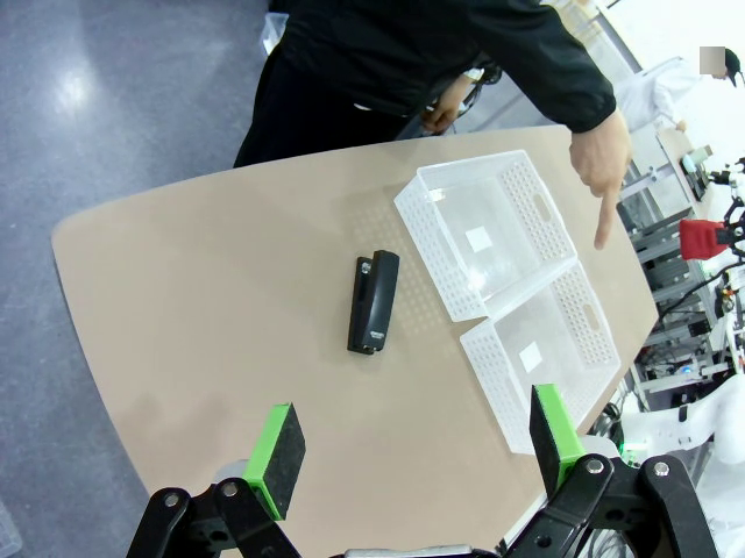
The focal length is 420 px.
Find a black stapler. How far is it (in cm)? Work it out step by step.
Pixel: (376, 276)
Endpoints: (367, 354), (379, 251)
Span in pixels = √((379 − 367)² + (354 − 251)²) = 104 px
Physical span ≈ 11.7 cm
Depth = focal length × physical span ÷ span in pixels = 420 × 11.7 ÷ 104 = 47.2 cm
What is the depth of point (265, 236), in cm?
46.5
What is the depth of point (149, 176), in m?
1.282
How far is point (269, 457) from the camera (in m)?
0.110
